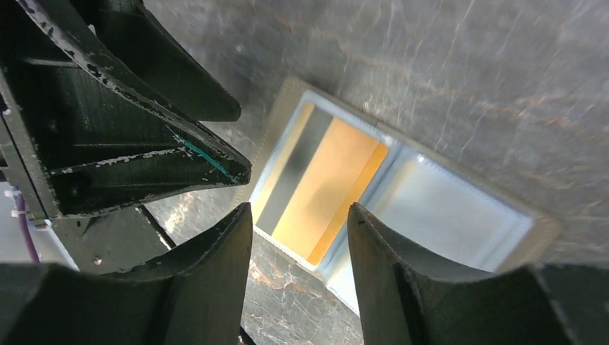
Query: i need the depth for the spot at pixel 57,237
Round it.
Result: Approximately 0.33 meters.
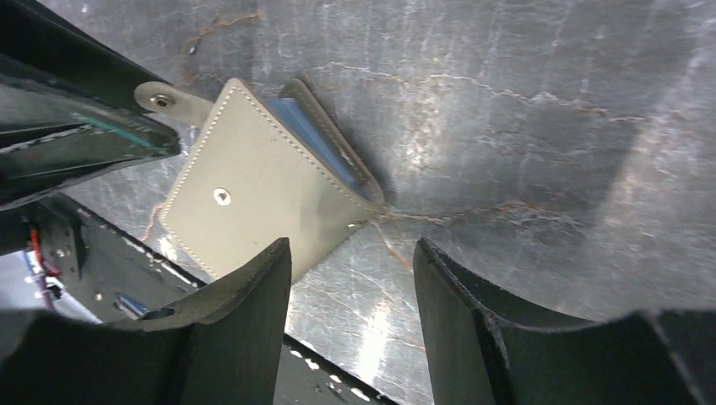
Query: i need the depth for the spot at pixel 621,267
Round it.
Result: Approximately 0.12 meters.
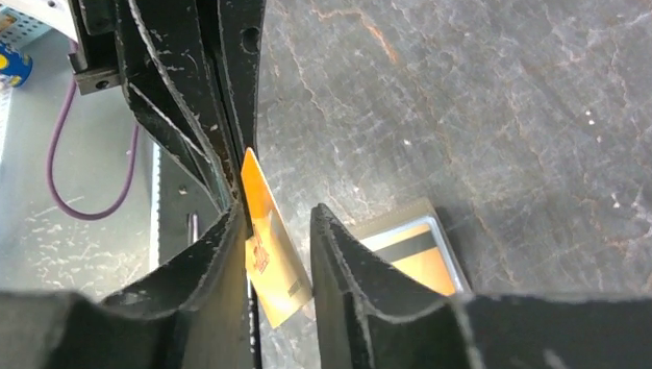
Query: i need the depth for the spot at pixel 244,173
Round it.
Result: Approximately 0.17 meters.
